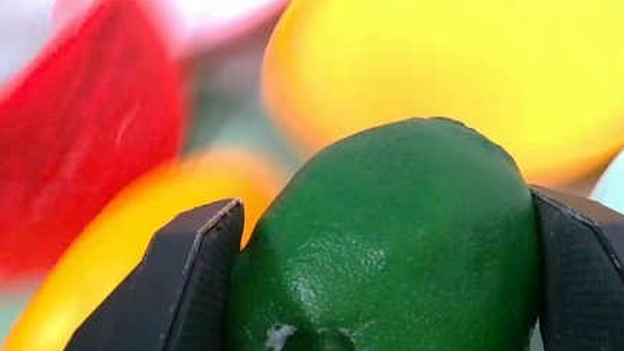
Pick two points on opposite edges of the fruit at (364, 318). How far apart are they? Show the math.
True span: about 4.6 cm
Opposite edges: (229, 307), (531, 332)
Span in pixels = sqrt((531 - 229)^2 + (332 - 307)^2) = 303 px
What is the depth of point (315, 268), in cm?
7.7
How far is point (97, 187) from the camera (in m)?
0.226
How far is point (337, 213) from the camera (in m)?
0.082
